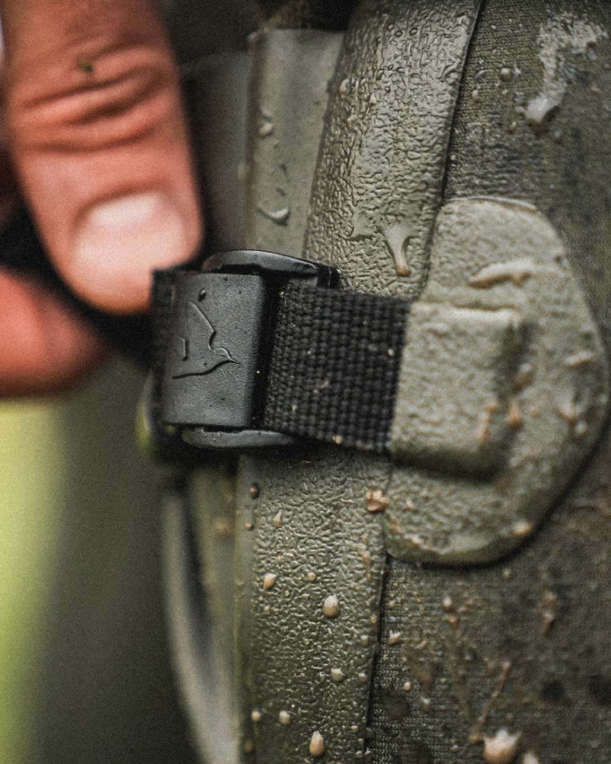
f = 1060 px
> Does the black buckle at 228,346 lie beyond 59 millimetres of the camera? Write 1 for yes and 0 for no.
1
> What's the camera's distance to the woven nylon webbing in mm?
about 135 millimetres
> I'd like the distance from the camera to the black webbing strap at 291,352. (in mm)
about 137 millimetres
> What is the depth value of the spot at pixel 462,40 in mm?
about 134 millimetres
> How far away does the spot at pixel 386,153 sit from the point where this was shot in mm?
about 136 millimetres
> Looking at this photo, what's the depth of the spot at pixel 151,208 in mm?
about 182 millimetres
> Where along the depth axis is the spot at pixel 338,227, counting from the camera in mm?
about 138 millimetres
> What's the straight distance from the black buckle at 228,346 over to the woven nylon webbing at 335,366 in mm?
about 14 millimetres
